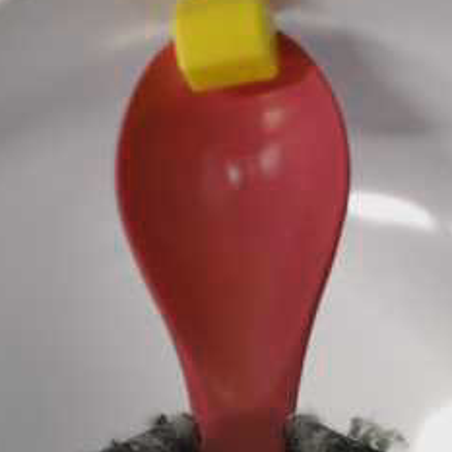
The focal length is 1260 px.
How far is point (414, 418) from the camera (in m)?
0.24
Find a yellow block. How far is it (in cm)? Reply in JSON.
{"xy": [226, 33], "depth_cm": 18.1}
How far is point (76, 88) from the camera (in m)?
0.21
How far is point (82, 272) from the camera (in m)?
0.24
